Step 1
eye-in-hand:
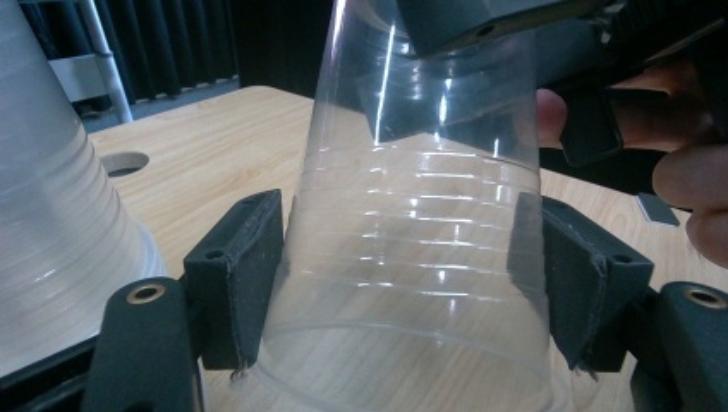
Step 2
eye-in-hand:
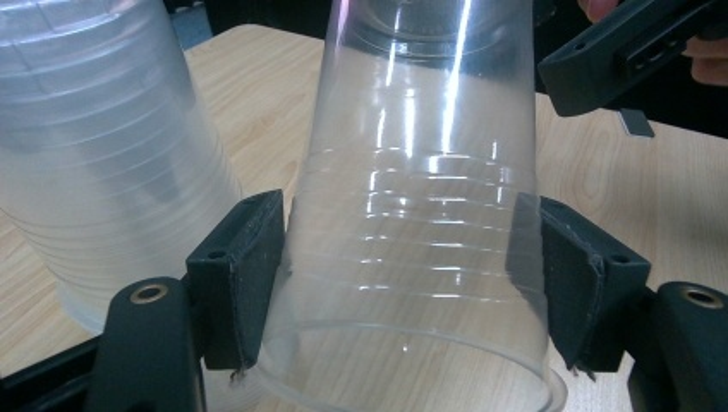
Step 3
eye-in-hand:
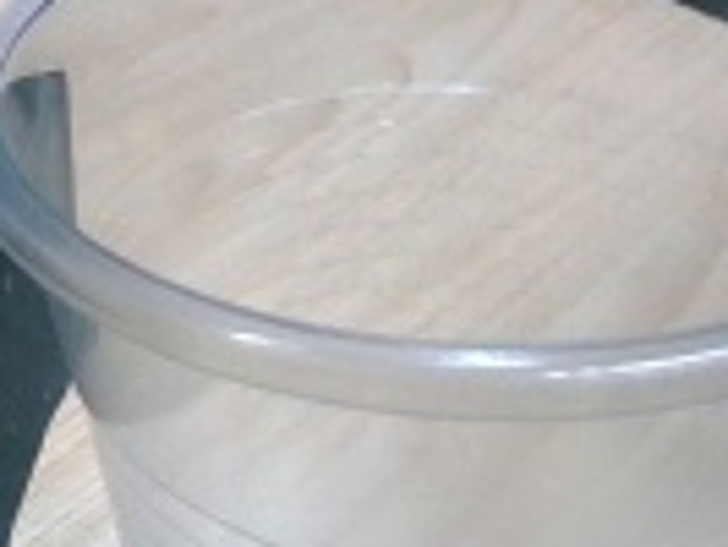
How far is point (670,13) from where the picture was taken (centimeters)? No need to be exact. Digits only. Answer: 12
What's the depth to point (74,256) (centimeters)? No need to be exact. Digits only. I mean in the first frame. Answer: 9
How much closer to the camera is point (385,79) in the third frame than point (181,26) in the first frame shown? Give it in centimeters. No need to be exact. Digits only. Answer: 191
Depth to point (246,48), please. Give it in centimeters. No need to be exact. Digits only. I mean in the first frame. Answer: 133
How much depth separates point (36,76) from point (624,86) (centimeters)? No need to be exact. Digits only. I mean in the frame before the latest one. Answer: 5
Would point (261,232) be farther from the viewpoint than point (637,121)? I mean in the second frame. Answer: no
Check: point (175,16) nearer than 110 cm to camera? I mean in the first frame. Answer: no
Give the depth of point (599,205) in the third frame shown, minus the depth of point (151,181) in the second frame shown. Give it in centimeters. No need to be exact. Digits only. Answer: 4
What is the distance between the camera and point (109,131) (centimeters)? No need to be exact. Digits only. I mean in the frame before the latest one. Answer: 8
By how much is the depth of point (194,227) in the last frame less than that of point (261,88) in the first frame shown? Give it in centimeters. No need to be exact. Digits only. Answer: 40
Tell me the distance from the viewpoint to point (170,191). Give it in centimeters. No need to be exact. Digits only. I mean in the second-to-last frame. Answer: 10
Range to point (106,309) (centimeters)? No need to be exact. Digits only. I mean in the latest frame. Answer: 7
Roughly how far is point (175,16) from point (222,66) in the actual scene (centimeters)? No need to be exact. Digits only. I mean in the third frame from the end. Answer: 40
